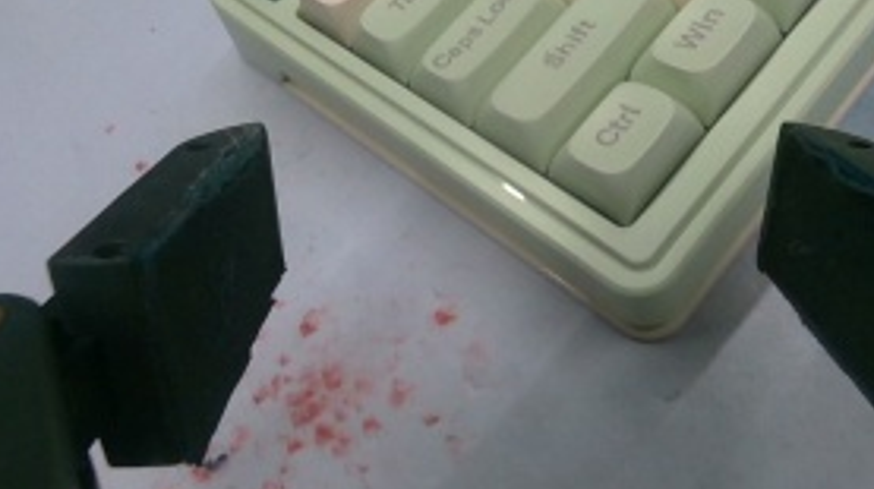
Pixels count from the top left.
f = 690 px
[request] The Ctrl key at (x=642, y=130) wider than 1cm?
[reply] Yep.
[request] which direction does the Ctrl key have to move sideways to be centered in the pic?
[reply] Left.
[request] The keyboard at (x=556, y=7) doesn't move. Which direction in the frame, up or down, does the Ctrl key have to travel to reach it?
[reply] Up.
